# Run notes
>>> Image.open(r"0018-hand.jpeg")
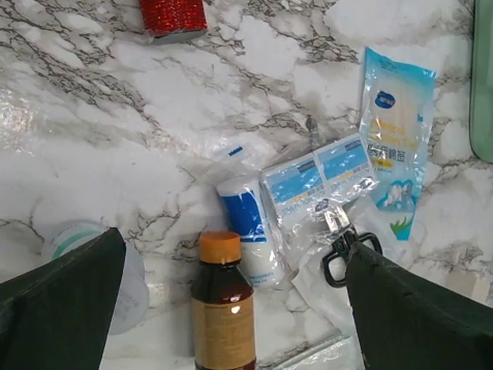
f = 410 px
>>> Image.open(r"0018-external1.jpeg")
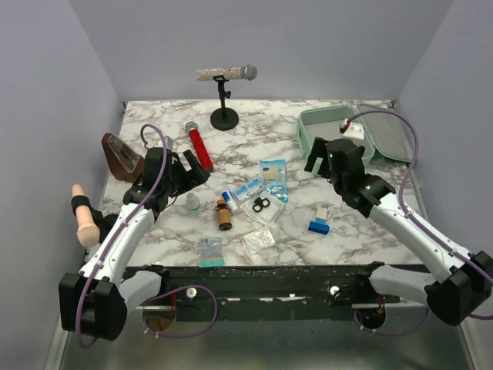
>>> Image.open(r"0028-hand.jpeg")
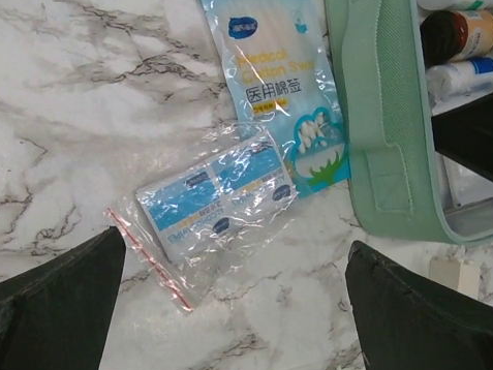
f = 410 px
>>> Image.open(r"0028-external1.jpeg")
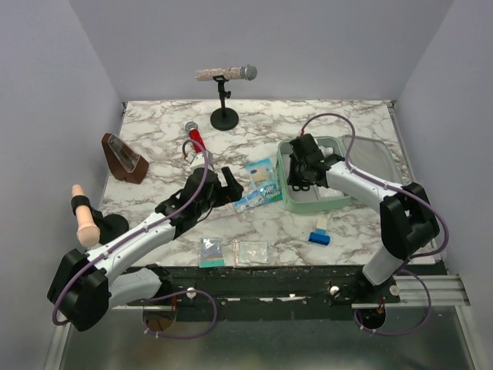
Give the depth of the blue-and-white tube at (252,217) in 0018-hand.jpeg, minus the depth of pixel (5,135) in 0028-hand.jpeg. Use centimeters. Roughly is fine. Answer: 7 cm.
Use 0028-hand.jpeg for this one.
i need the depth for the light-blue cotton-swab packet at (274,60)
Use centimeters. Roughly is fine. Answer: 31 cm.
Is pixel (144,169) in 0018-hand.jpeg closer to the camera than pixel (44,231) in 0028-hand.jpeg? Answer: No.
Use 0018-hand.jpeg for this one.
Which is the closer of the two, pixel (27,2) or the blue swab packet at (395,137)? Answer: Pixel (27,2).
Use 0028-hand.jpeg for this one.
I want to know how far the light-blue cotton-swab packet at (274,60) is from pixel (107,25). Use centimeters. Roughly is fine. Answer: 12 cm.
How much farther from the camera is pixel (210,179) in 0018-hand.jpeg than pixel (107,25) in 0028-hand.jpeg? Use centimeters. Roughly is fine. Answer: 5 cm.
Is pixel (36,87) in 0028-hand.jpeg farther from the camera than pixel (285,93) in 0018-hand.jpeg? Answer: No.
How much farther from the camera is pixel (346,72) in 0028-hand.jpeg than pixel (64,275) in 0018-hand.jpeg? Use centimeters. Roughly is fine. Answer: 20 cm.
